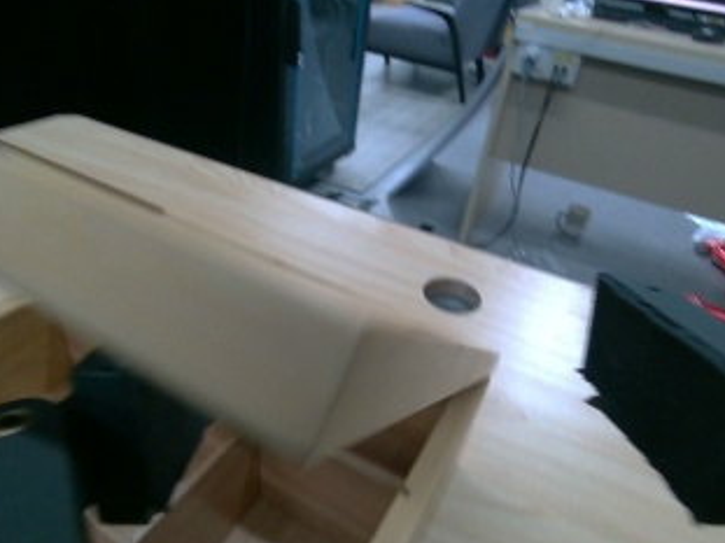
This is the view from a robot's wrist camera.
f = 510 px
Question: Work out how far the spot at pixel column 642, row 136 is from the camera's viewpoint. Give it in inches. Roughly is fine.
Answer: 54

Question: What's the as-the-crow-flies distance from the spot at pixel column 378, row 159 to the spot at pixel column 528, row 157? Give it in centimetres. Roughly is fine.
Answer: 85

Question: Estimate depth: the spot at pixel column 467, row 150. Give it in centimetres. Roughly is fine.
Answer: 247

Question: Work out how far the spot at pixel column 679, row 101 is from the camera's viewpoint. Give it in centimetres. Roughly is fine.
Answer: 129

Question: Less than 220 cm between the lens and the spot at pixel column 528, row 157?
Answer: Yes.

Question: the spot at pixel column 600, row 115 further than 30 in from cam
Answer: Yes.

